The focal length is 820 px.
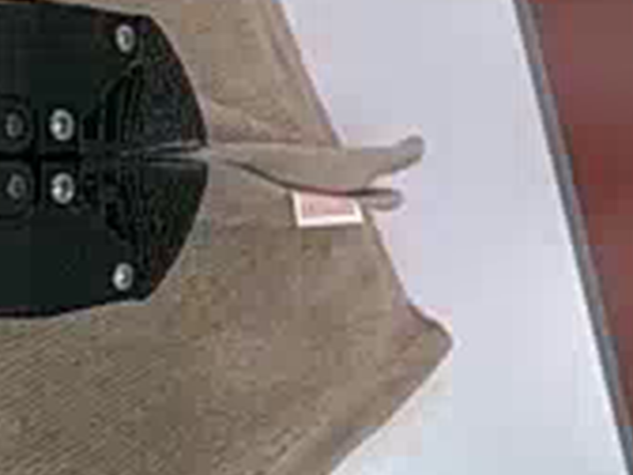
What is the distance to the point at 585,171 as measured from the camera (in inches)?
88.48

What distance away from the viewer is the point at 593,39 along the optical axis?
243.4 cm

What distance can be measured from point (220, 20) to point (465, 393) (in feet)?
0.62

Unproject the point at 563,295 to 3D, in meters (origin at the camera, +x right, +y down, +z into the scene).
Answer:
(0.133, 0.032, 0.433)

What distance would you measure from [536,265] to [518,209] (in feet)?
0.10

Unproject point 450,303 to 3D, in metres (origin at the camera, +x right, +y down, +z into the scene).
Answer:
(0.061, 0.030, 0.369)

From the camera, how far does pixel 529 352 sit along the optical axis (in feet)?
1.33

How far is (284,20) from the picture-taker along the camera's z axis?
0.33 meters

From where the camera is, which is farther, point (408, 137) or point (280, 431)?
point (408, 137)

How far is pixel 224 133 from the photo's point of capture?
29.7 centimetres

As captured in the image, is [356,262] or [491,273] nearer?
[356,262]

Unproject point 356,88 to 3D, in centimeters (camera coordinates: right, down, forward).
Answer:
(1.7, -6.4, 35.1)

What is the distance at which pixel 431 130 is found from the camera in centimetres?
38.0

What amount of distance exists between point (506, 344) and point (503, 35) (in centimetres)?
17.0

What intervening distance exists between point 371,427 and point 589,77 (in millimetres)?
2262

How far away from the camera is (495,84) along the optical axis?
42.3cm

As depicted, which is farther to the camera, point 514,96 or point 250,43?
point 514,96

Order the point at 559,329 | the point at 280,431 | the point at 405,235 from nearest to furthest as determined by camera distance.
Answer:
the point at 280,431 < the point at 405,235 < the point at 559,329

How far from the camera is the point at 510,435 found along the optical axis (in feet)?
1.25

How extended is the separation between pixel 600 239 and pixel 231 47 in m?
2.11

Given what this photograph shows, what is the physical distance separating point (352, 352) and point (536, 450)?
0.438ft

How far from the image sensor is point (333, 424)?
0.31 meters

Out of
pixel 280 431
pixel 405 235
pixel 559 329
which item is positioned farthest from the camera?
pixel 559 329
